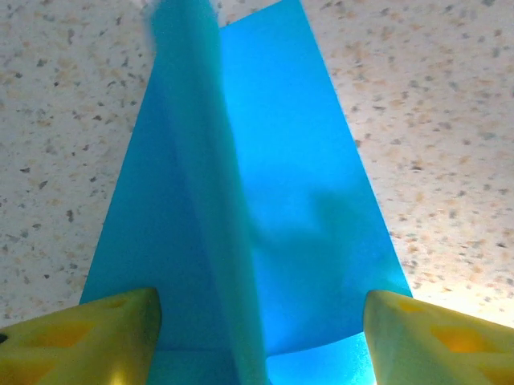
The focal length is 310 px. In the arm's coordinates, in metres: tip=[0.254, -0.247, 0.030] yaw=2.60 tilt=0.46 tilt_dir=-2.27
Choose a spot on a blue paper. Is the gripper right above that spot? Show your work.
Blue paper: at (318, 250)
Where the gripper would land: (257, 285)
Gap right in the picture ≈ 0.023 m
Gap up in the picture ≈ 0.013 m
Picture right, in the arm's axes = (cos(yaw), sin(yaw)) = (cos(2.60), sin(2.60)) = (-0.857, 0.516)
Picture up, in the arm's axes = (-sin(yaw), cos(yaw)) = (-0.516, -0.857)
Move = gap right × picture right + gap up × picture up = 0.023 × (-0.857, 0.516) + 0.013 × (-0.516, -0.857) = (-0.026, 0.001) m
New position = tip + move = (0.254, -0.247) + (-0.026, 0.001) = (0.228, -0.246) m
Length of the move = √((-0.026)² + 0.001²) = 0.026 m
Lined up (within 0.02 m)? 0.026 ≥ 0.02, so no
